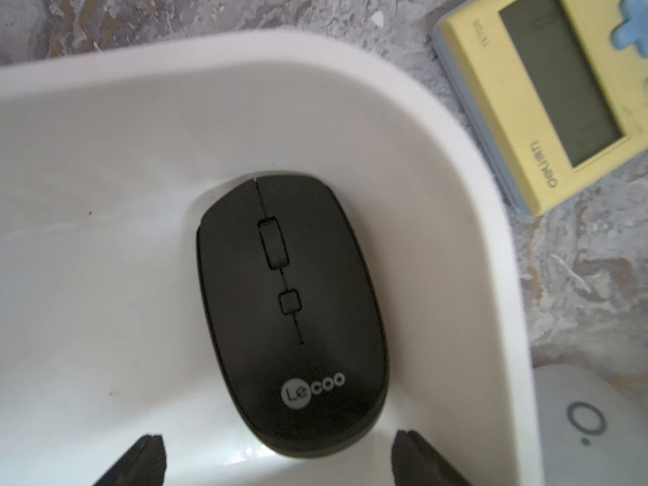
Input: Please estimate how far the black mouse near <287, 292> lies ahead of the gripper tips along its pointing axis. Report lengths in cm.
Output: 2.1cm
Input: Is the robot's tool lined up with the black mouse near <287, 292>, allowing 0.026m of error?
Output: No
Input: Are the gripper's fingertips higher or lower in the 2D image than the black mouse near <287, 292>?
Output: Lower
